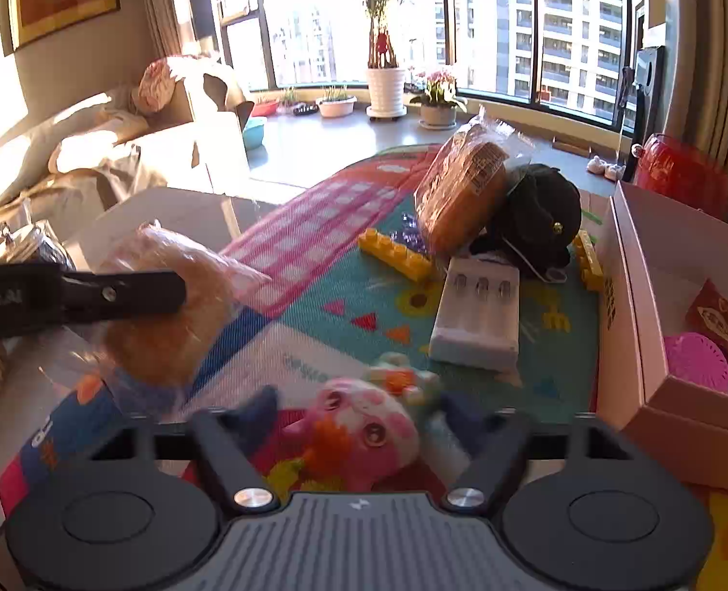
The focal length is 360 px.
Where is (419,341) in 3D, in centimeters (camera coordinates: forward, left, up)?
(20.1, -3.1, -2.6)

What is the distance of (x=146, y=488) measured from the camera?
5.0 cm

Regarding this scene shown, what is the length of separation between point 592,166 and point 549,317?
205.4 centimetres

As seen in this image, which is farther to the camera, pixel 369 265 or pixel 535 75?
pixel 535 75

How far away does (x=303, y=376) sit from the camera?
0.187 metres

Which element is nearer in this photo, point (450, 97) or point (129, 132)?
point (129, 132)

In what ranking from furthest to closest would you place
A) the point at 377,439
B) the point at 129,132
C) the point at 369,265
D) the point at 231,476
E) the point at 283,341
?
1. the point at 129,132
2. the point at 369,265
3. the point at 283,341
4. the point at 377,439
5. the point at 231,476

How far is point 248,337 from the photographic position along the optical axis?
210 mm

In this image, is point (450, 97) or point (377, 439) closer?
point (377, 439)

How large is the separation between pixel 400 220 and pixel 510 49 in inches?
102.07

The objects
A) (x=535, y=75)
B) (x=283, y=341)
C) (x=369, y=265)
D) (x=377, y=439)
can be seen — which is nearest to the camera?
(x=377, y=439)

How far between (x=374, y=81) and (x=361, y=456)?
8.712 ft

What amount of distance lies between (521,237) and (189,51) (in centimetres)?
196.9

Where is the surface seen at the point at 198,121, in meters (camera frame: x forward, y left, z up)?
(1.265, 0.683, 0.728)

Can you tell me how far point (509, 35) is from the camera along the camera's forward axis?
1908mm

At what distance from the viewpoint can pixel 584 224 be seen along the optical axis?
290mm

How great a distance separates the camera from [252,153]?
7.076ft

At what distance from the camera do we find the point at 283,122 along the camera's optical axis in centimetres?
267.7

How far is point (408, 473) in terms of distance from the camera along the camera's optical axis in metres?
0.134

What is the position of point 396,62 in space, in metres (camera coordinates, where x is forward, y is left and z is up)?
(2.184, -0.231, 1.660)

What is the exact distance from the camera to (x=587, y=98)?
1887 mm

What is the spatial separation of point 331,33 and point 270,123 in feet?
3.277

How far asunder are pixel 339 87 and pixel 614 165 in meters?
2.244
